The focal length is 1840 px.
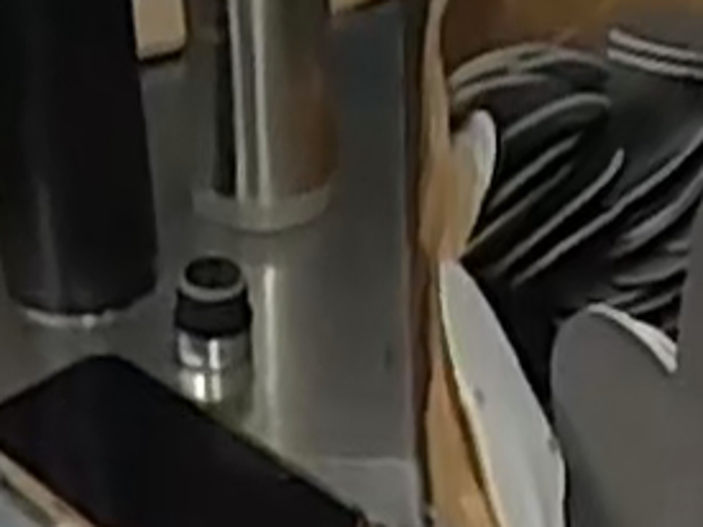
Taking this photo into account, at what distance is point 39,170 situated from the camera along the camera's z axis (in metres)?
0.771

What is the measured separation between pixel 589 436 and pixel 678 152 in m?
0.222

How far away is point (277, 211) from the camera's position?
33.36 inches

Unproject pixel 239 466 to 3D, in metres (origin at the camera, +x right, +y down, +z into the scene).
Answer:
(-0.047, 0.085, 0.763)

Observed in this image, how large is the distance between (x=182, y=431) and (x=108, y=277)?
8.5cm

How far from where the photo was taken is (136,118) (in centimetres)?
81.2

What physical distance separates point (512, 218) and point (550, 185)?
0.027 m

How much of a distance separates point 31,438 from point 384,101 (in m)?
0.384

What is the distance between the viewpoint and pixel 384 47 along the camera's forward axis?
1.045 metres

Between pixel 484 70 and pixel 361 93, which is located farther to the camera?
pixel 361 93

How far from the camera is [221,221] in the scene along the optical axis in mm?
844

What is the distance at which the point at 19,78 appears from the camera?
29.35 inches

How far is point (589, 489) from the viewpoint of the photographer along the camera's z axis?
0.715m

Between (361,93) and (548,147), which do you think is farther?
(361,93)

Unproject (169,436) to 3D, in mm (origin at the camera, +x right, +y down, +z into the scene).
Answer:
(-76, 72, 763)

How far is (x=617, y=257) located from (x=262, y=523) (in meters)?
0.216

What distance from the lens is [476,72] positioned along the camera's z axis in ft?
2.824

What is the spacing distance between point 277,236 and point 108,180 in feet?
0.307

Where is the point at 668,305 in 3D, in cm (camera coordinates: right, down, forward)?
(14.3, 1.9, 84.6)

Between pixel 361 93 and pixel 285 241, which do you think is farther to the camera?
pixel 361 93

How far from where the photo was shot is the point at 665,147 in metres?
0.887
